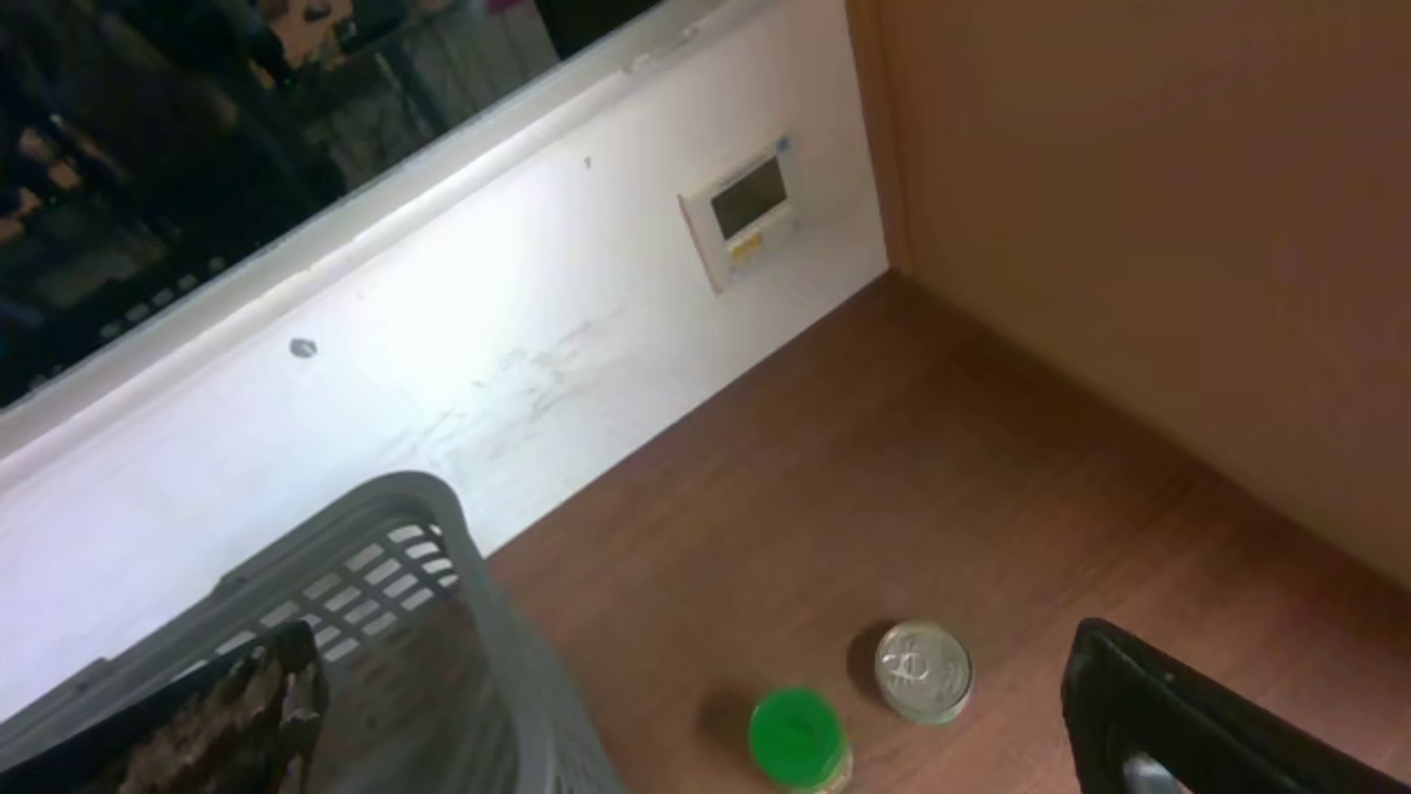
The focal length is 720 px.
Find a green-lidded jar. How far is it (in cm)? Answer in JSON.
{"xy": [801, 750], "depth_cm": 50.9}
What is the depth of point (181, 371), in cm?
52.9
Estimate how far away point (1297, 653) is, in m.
0.52
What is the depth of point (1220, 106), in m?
0.45
